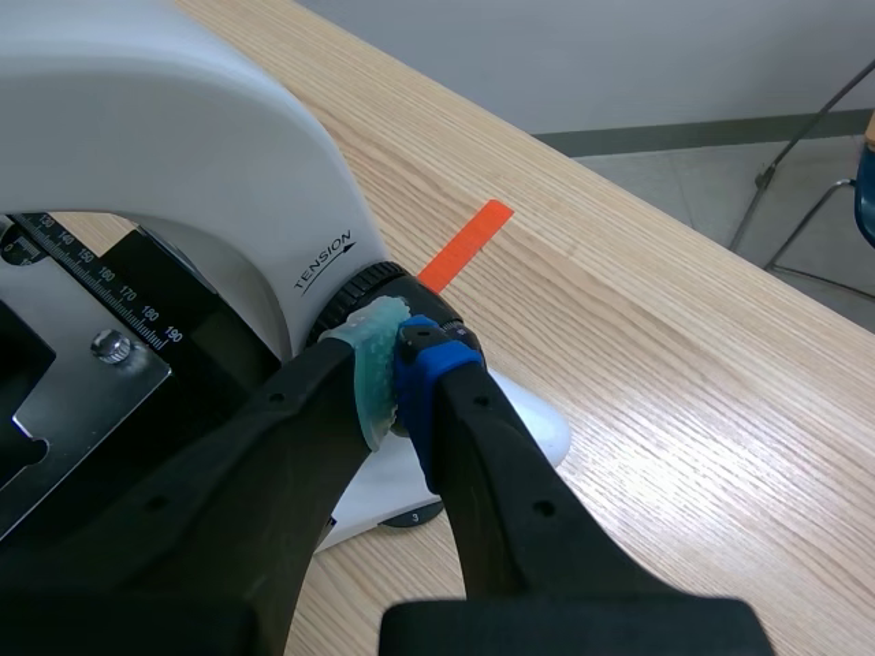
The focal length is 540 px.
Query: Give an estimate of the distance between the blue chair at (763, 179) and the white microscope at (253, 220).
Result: 162.0 centimetres
